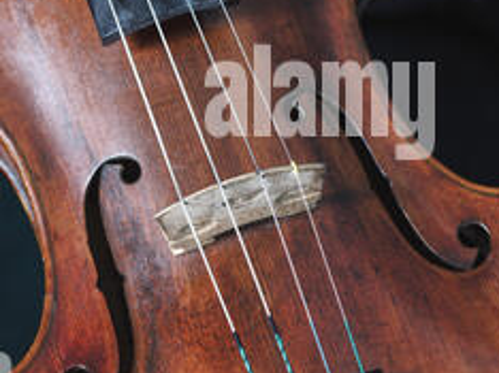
What distance separates the spot at pixel x=314, y=52 from the camera? Round it. Approximately 45 centimeters
Guess how far the violin bridge at x=242, y=203 is from the lens. Round it. Approximately 41 centimeters
For this image, is the f-hole at x=109, y=293 less than 90 centimeters away from the camera? Return a boolean. True
What's the z-distance of the spot at pixel x=192, y=13 from the camera? Round it. Approximately 43 centimeters
Length of the straight line joining the f-hole at x=109, y=293 and the spot at pixel x=314, y=52? Round it. Approximately 11 centimeters
From this vantage point, how far off is the spot at pixel x=135, y=5? Round it. Approximately 43 centimeters
